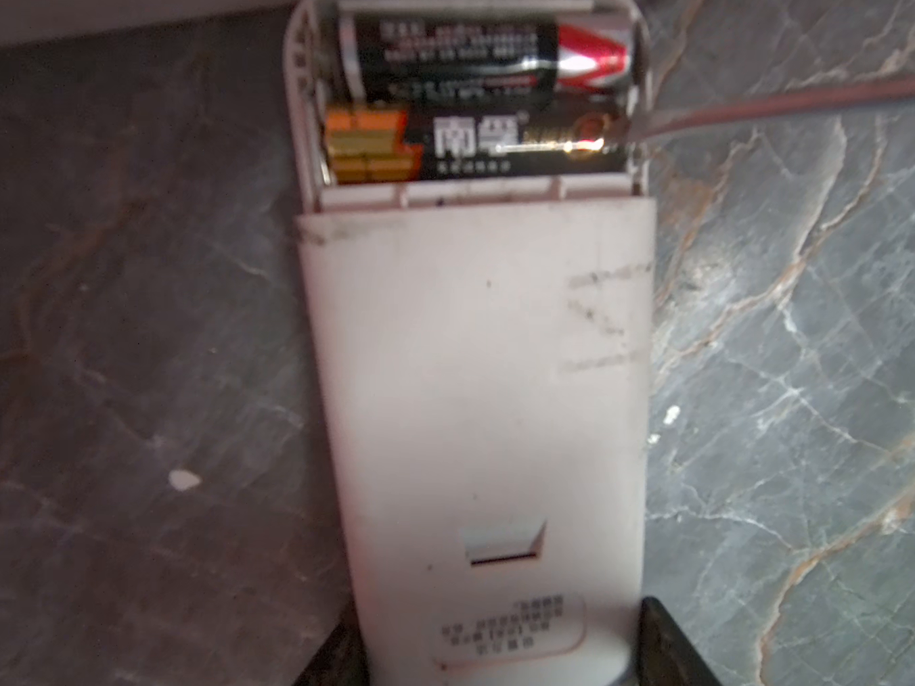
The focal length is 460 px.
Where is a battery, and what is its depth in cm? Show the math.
Position in the image: (410, 60)
Endpoints: (341, 58), (632, 59)
Apparent span = sqrt((632 - 341)^2 + (59 - 58)^2) = 291 px
Physical span ≈ 4.1 cm
Depth = focal length * physical span / apparent span = 460 * 4.1 / 291 = 6.5 cm
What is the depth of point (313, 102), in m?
0.07
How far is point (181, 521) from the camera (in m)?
0.09
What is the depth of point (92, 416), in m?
0.08
